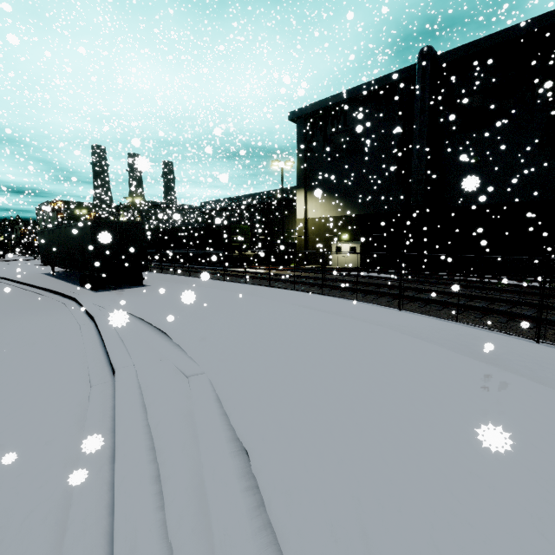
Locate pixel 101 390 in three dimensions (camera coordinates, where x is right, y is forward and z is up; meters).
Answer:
(-3.15, 4.96, -2.02)

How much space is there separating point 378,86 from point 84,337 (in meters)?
26.6

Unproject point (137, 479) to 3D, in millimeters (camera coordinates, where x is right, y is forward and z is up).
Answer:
(-1410, 2793, -2029)

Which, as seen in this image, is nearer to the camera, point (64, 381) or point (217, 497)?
point (217, 497)

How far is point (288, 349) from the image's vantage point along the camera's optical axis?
6.18 m

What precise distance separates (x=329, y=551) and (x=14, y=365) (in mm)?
7481

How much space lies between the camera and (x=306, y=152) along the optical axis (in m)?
28.7

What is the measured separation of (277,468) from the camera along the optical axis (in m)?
2.93

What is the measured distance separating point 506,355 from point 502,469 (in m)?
4.53

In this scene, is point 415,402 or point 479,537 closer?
point 479,537

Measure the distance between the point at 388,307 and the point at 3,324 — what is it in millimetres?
13709

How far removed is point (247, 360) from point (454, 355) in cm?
431

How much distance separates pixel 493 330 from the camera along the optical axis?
7684 millimetres

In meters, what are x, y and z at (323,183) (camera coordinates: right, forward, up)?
(4.58, 27.91, 9.46)

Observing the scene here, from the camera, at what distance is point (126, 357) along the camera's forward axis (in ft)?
19.1

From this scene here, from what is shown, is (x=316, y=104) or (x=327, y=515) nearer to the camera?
(x=327, y=515)

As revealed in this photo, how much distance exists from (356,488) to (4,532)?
3.32 m

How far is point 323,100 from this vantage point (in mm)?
25906

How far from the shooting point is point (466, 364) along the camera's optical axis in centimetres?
532

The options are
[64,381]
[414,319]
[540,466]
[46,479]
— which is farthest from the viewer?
[414,319]

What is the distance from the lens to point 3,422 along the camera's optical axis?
165 inches

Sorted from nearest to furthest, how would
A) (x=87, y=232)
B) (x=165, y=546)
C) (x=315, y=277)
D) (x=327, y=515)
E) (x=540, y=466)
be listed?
(x=165, y=546)
(x=327, y=515)
(x=540, y=466)
(x=87, y=232)
(x=315, y=277)

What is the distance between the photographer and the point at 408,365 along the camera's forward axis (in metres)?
5.33
